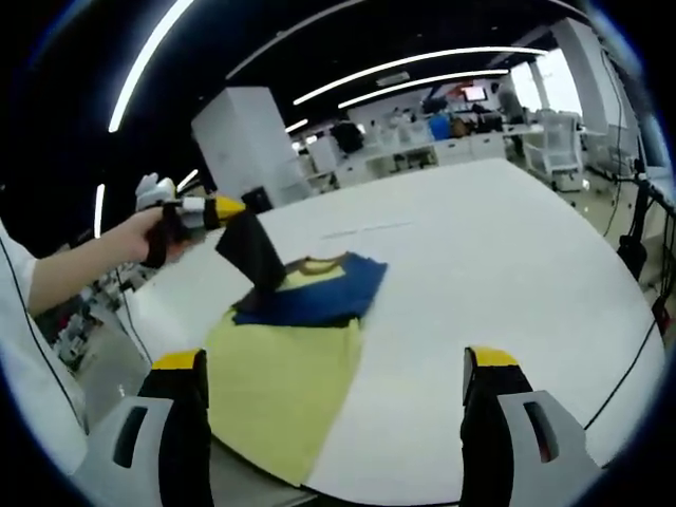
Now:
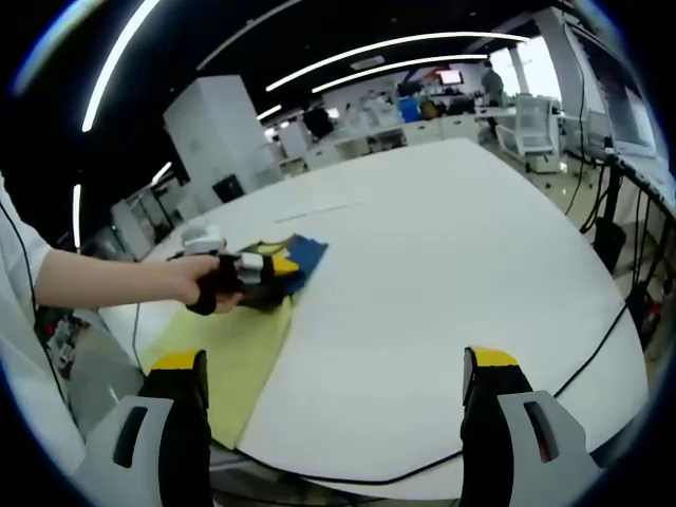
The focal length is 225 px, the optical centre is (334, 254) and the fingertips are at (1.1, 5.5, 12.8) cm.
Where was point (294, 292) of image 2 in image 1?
[361, 314]
